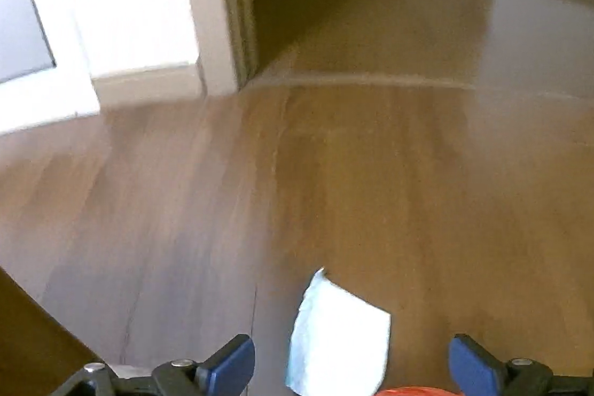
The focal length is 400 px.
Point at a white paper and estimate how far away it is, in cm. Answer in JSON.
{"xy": [340, 336], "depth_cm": 35.4}
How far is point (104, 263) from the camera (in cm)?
40.9
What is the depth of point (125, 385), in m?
0.082
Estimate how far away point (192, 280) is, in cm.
39.8
